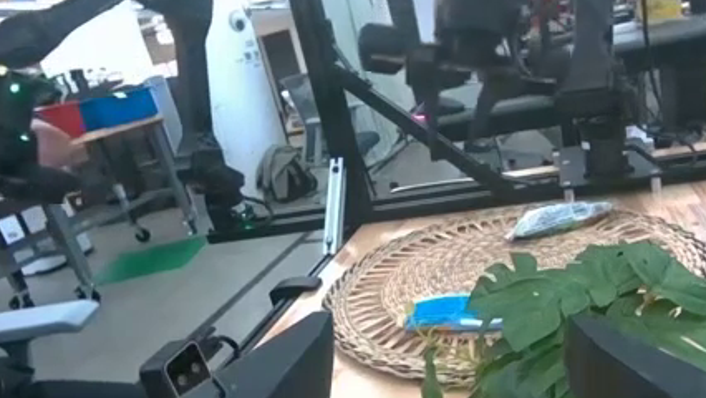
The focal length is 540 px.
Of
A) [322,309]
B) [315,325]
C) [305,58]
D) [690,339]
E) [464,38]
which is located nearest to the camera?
[315,325]

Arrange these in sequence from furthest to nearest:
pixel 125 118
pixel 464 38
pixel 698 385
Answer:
pixel 125 118, pixel 464 38, pixel 698 385

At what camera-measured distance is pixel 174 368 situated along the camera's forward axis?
438 mm

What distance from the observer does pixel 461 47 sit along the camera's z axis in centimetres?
47.7

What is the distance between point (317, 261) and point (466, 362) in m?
0.354

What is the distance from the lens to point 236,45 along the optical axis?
4980mm

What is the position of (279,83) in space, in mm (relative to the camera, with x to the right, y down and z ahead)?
(-662, -1049, 5139)

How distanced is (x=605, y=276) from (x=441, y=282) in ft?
1.094

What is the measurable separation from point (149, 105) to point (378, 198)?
11.700ft

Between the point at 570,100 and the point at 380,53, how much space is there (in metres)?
0.297

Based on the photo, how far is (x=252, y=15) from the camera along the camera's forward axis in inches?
198.98

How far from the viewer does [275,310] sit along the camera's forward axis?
610mm

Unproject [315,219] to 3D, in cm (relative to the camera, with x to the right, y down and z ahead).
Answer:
(-5.8, 3.5, 88.4)

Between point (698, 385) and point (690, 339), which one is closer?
point (698, 385)

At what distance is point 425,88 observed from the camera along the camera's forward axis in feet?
1.638

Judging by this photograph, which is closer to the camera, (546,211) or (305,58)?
(546,211)

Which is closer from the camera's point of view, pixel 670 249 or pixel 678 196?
pixel 670 249

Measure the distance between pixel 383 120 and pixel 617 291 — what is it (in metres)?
0.651

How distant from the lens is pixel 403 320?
19.16 inches

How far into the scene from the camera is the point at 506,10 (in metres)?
0.462

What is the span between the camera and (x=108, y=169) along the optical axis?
183.67 inches

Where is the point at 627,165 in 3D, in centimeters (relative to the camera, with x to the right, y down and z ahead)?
(36.3, -4.6, 68.9)

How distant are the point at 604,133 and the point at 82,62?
161.94 inches
